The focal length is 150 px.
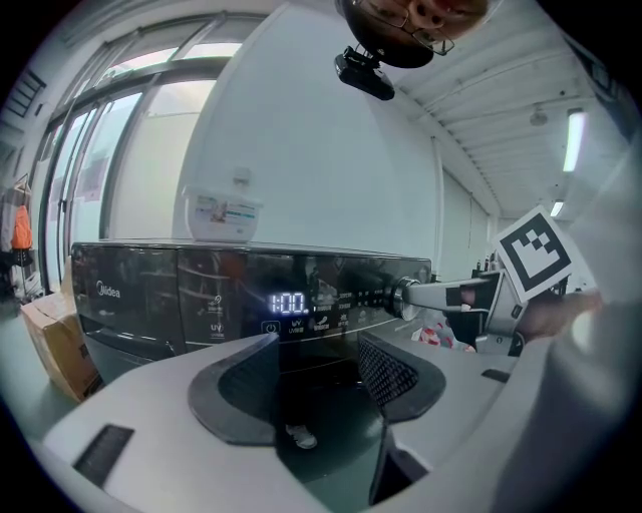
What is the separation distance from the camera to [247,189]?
0.777m

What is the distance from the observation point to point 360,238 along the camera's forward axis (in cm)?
108.1

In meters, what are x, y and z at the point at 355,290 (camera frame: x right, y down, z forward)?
(0.041, 0.035, 0.173)

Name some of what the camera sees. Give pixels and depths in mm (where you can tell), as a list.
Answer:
- long tube lamp (573, 141)
- plain white wall (321, 151): 893 mm
- ribbed white ceiling (491, 90)

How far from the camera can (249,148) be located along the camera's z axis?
740 mm

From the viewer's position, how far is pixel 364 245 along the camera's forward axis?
3.613ft

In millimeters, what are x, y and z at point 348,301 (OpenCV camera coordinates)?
(32, 48, 169)

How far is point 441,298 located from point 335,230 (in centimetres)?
89.7

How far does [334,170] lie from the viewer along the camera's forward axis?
94.4 centimetres

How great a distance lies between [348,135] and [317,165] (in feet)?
1.301

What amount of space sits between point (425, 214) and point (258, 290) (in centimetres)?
175.8

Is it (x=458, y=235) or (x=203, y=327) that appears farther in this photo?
(x=458, y=235)

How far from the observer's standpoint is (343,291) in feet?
0.544

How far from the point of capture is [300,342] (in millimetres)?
147

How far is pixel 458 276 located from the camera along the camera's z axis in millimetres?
2221

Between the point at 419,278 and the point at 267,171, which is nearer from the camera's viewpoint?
the point at 419,278

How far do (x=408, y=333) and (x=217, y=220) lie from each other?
40.8 cm

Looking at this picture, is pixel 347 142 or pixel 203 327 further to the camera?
pixel 347 142
